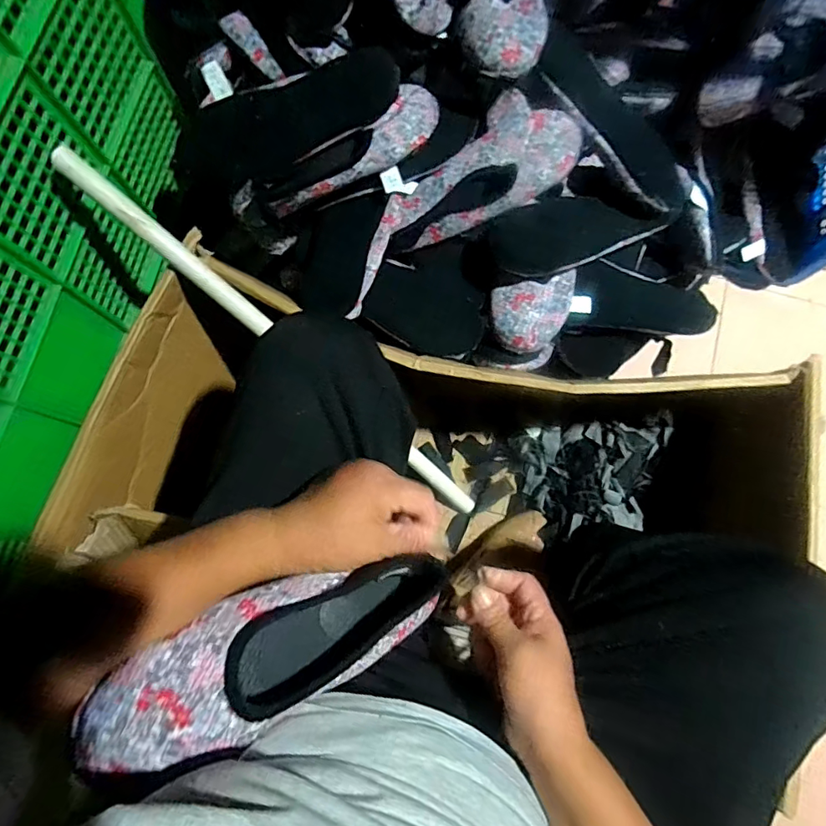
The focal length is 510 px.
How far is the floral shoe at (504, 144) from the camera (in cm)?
60.8
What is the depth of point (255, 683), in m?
0.314
